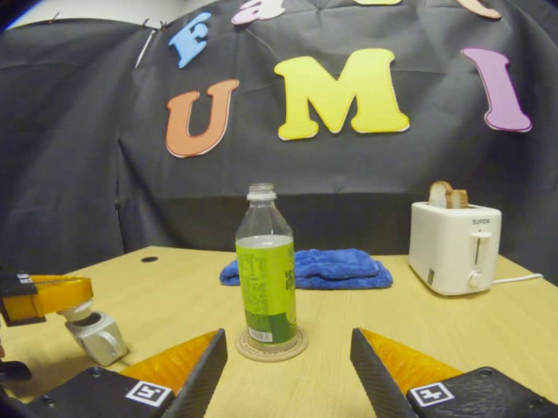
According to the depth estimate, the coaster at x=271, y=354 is 23.8 cm from the camera.
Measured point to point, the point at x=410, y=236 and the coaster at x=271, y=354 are 46.3 cm apart.
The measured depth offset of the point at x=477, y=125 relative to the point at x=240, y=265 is 17.4 cm.
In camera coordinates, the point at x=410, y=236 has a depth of 54.5 cm.
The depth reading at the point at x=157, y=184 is 90.6 cm.
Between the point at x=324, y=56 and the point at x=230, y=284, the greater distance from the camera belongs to the point at x=324, y=56.
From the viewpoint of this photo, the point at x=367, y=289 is 41.0 cm away.
